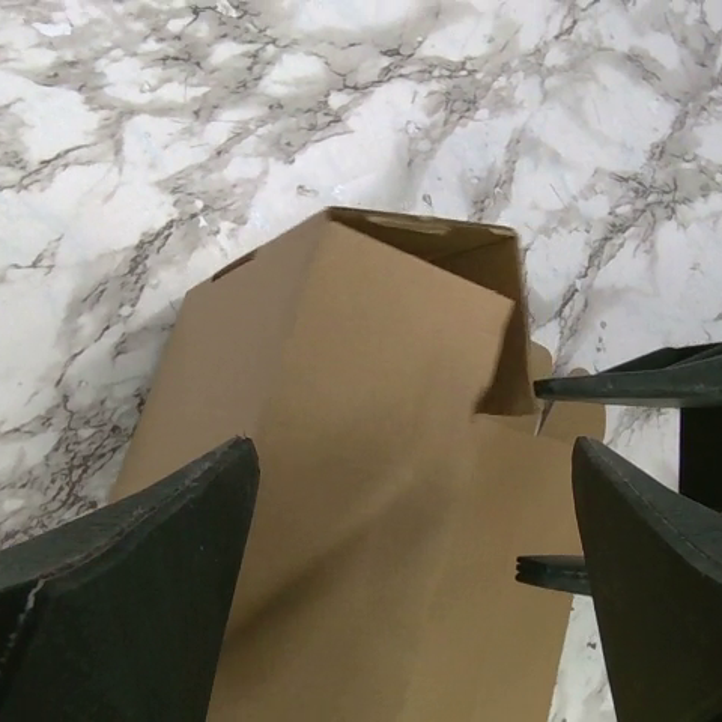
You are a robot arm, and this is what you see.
How far past the fingertips, in the pointing direction, is the cardboard seen at column 346, row 354 (inches)? Tell me briefly.

Still 1.3 inches.

Relative to my fingertips, how far to the side is the cardboard seen at column 346, row 354 (inches)? Tell me briefly.

Just about 0.7 inches left.

